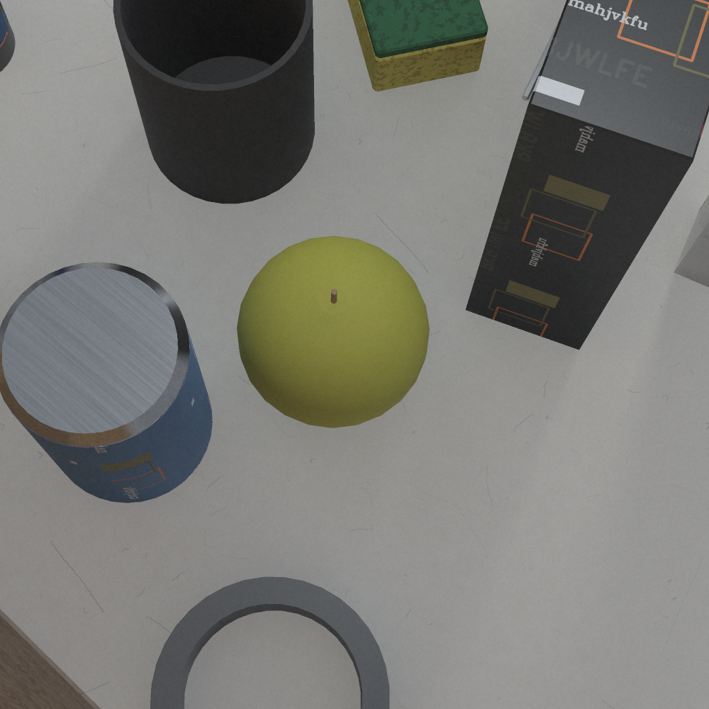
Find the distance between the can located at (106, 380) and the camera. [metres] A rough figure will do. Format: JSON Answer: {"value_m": 0.47}
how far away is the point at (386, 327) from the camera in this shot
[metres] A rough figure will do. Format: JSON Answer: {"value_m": 0.52}
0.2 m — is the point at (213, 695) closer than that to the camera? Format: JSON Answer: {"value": false}
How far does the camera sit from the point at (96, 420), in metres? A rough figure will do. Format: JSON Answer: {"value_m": 0.46}
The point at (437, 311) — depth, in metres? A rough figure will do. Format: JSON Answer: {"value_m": 0.60}
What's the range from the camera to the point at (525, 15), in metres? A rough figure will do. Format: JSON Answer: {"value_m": 0.65}
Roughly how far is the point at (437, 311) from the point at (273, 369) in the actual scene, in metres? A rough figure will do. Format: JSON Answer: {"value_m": 0.11}
